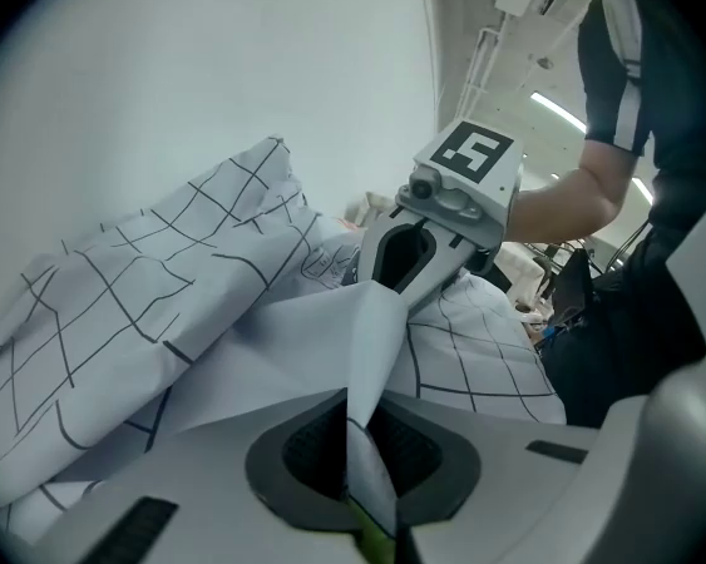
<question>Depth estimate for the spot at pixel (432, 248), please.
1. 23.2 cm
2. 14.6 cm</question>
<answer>2</answer>
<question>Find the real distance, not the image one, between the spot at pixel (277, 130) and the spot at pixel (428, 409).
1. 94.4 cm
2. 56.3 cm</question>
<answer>2</answer>
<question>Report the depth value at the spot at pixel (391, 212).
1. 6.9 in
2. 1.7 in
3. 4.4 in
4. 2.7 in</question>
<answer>1</answer>
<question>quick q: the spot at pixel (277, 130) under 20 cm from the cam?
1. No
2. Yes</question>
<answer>1</answer>
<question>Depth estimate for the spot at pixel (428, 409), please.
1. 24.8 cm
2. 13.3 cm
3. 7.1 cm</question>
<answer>3</answer>
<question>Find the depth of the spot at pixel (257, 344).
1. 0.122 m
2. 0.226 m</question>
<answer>1</answer>
